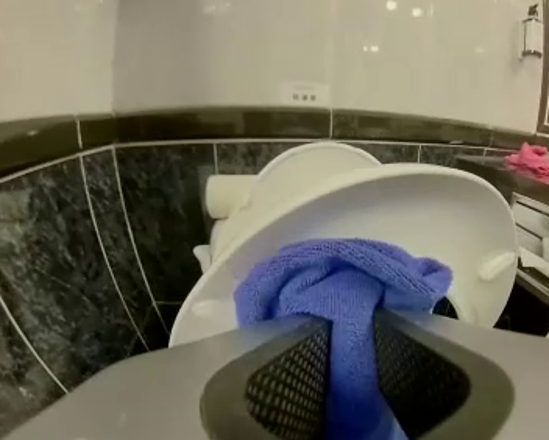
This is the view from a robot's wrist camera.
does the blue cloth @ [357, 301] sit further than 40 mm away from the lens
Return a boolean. True
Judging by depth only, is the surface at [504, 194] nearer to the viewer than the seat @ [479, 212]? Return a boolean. False
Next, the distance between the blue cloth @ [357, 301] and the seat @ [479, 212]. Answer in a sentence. The distance separating the blue cloth @ [357, 301] and the seat @ [479, 212] is roughly 92 mm.
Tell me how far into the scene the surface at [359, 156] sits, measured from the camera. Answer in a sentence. Measured from the camera, the surface at [359, 156] is 299 mm away.
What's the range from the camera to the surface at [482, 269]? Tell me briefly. The surface at [482, 269] sits 121 mm from the camera.
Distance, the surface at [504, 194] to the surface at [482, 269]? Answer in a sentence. The distance from the surface at [504, 194] to the surface at [482, 269] is 403 mm.
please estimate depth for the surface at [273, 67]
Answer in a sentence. The surface at [273, 67] has a depth from the camera of 415 mm.
